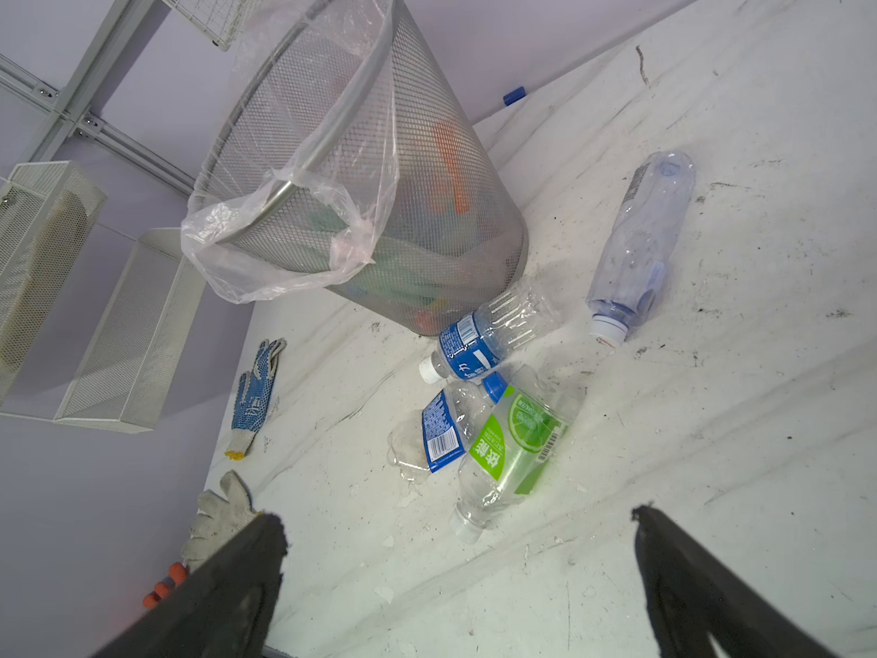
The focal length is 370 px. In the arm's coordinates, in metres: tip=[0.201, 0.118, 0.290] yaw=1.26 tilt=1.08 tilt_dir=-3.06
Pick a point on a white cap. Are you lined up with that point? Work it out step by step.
White cap: pixel (608, 332)
Going straight down, the gripper lands at: (651, 525)
Error right in the image ≈ 0.005 m (measured parallel to the ground, though from here the point appears left of the landing spot)
Error up in the image ≈ 0.144 m
Image right, in the arm's axes = (cos(yaw), sin(yaw)) = (cos(1.26), sin(1.26)) = (0.306, 0.952)
Image up, in the arm's axes = (-sin(yaw), cos(yaw)) = (-0.952, 0.306)
Move = error right × image right + error up × image up = 0.005 × (0.306, 0.952) + 0.144 × (-0.952, 0.306) = (-0.136, 0.049) m
Target = tip + move = (0.201, 0.118) + (-0.136, 0.049) = (0.065, 0.167) m
Distance to move = √((-0.136)² + 0.049²) = 0.145 m
Lined up (within 0.02 m)? 0.145 ≥ 0.02, so no
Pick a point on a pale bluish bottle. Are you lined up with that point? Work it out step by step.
Pale bluish bottle: pixel (630, 275)
Going straight down, the gripper lands at: (651, 525)
Error right in the image ≈ 0.034 m (measured parallel to the ground, though from here the point appears left of the landing spot)
Error up in the image ≈ 0.188 m
Image right, in the arm's axes = (cos(yaw), sin(yaw)) = (cos(1.26), sin(1.26)) = (0.306, 0.952)
Image up, in the arm's axes = (-sin(yaw), cos(yaw)) = (-0.952, 0.306)
Move = error right × image right + error up × image up = 0.034 × (0.306, 0.952) + 0.188 × (-0.952, 0.306) = (-0.169, 0.090) m
Target = tip + move = (0.201, 0.118) + (-0.169, 0.090) = (0.032, 0.208) m
Distance to move = √((-0.169)² + 0.090²) = 0.191 m
Lined up (within 0.02 m)? 0.191 ≥ 0.02, so no
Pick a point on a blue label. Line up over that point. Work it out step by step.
Blue label: pixel (465, 350)
Going straight down, the gripper lands at: (651, 525)
Error right in the image ≈ -0.134 m
Error up in the image ≈ 0.156 m
Image right, in the arm's axes = (cos(yaw), sin(yaw)) = (cos(1.26), sin(1.26)) = (0.306, 0.952)
Image up, in the arm's axes = (-sin(yaw), cos(yaw)) = (-0.952, 0.306)
Move = error right × image right + error up × image up = -0.134 × (0.306, 0.952) + 0.156 × (-0.952, 0.306) = (-0.190, -0.080) m
Target = tip + move = (0.201, 0.118) + (-0.190, -0.080) = (0.011, 0.038) m
Distance to move = √((-0.190)² + (-0.080)²) = 0.206 m
Already lined up (within 0.02 m)? 0.206 ≥ 0.02, so no
